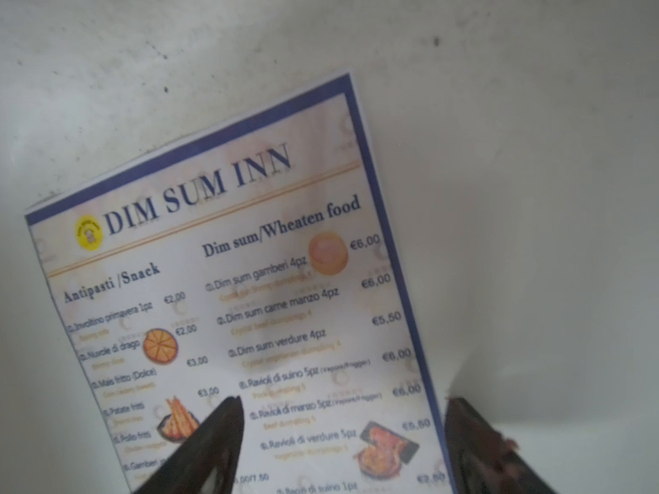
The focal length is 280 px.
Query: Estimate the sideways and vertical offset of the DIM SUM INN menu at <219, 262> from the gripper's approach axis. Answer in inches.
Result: left: 1.8 and up: 1.6
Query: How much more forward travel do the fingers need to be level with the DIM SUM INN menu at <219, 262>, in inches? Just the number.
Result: 0.9
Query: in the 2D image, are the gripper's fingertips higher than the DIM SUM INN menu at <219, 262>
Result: no
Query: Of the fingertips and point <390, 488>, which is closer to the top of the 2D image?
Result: the fingertips
